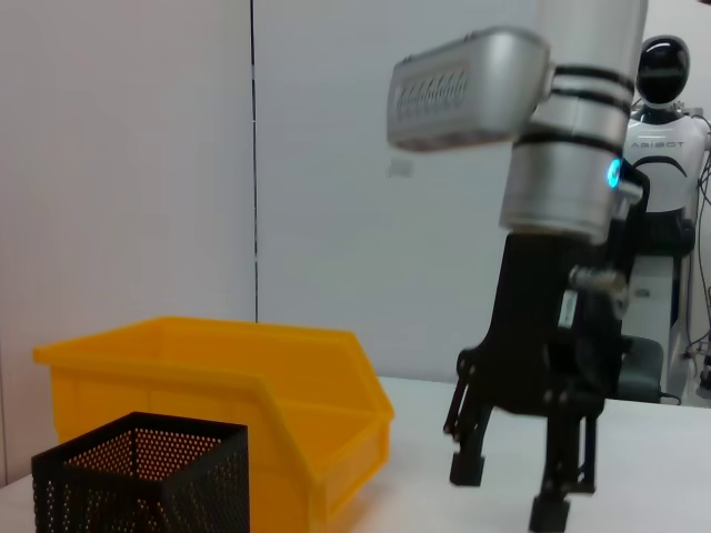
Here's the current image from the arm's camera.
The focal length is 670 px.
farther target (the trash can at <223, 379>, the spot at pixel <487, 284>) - the spot at pixel <487, 284>
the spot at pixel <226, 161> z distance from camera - 820 mm
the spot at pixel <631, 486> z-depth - 530 mm
